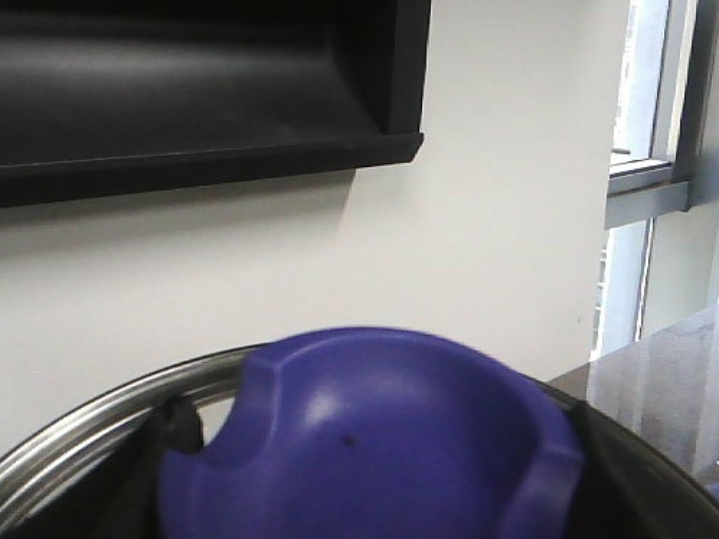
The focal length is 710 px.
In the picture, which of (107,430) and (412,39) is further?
(412,39)

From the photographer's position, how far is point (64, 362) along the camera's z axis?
477 millimetres

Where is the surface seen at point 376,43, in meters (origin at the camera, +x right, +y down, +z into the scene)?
(0.012, -0.155, 0.486)

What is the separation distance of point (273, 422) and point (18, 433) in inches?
16.82

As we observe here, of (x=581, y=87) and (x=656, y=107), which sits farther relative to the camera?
(x=656, y=107)

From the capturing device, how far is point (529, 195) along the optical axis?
2.420 ft

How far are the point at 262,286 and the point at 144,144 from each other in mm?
173

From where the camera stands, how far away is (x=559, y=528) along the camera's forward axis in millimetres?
101

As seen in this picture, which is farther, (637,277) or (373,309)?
(637,277)

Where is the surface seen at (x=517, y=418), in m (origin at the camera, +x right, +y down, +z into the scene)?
(0.024, 0.022, 0.106)

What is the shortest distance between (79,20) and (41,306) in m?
0.179

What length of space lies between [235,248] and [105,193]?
145 millimetres

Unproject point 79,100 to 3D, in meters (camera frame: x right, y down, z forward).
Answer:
(-0.154, -0.094, 0.396)

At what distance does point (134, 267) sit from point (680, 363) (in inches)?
27.76

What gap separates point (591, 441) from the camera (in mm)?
100

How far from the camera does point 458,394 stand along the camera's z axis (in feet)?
0.374

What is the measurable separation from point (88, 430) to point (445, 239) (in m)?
0.530

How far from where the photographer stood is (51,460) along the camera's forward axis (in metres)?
0.166

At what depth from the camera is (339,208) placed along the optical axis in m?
0.588

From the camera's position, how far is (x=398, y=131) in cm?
51.7

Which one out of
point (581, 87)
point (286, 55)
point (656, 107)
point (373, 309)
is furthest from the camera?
point (656, 107)

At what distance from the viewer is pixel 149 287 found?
50.1cm

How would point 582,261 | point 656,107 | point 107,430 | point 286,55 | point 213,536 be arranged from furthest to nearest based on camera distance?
point 656,107 > point 582,261 > point 286,55 > point 107,430 > point 213,536
